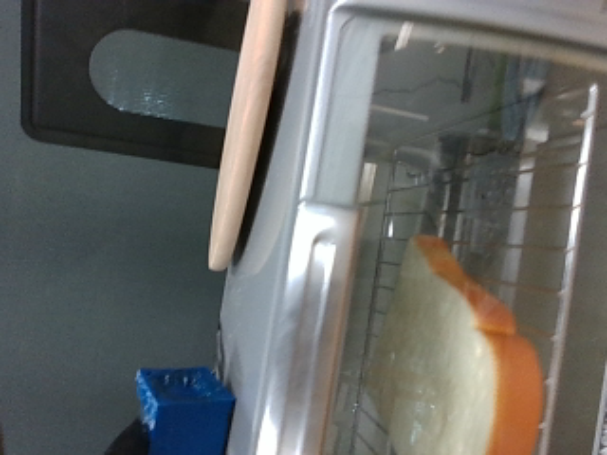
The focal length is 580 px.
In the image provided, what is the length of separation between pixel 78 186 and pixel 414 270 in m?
0.335

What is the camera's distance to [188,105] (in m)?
0.412

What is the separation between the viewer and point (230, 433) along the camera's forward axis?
0.293 m

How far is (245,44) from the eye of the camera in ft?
1.123

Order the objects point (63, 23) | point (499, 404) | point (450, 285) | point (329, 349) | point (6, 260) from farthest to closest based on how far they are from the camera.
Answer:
1. point (6, 260)
2. point (63, 23)
3. point (450, 285)
4. point (499, 404)
5. point (329, 349)

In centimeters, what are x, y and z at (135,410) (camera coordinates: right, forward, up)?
(-17.9, 58.8, -18.5)

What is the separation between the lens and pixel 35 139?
402mm

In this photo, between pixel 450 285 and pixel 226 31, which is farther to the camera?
pixel 226 31

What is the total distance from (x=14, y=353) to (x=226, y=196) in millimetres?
357

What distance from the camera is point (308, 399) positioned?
185mm

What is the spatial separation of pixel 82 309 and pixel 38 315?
39 mm

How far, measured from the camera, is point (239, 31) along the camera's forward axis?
1.293 ft

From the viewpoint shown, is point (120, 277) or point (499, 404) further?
point (120, 277)

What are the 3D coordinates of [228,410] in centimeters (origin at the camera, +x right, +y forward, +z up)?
(-4.2, 29.1, -9.2)

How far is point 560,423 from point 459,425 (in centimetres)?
5.7

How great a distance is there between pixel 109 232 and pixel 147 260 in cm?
4.3

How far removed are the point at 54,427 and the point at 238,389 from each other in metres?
0.380

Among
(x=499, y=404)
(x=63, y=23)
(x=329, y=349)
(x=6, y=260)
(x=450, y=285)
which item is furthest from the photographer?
(x=6, y=260)

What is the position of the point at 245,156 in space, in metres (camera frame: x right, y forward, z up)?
(-0.035, 0.298, 0.036)

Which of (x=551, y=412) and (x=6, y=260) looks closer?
(x=551, y=412)

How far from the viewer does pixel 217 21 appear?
1.278 ft

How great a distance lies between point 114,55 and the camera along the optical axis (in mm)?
396

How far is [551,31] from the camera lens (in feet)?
0.781
